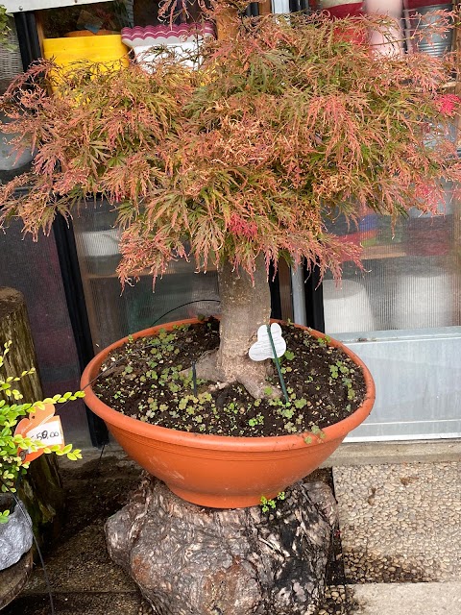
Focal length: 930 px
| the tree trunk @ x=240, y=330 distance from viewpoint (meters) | 1.8 |
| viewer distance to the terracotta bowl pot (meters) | 1.6 |
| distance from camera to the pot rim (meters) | 1.6 |
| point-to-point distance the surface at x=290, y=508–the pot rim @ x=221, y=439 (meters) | 0.3 |
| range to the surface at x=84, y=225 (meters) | 2.2 |
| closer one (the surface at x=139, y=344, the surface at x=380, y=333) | surface at x=139, y=344 |
